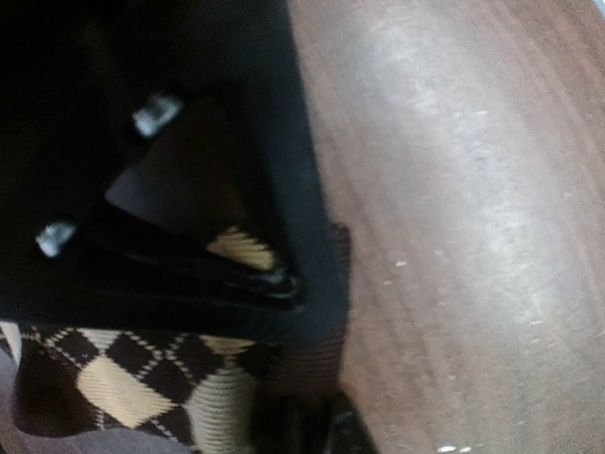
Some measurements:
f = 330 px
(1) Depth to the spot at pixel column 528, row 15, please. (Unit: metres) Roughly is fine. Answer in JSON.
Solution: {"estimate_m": 0.08}
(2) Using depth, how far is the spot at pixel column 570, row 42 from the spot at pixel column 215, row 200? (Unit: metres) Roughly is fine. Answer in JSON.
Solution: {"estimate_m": 0.13}
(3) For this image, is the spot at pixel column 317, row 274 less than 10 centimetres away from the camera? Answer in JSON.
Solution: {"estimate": true}
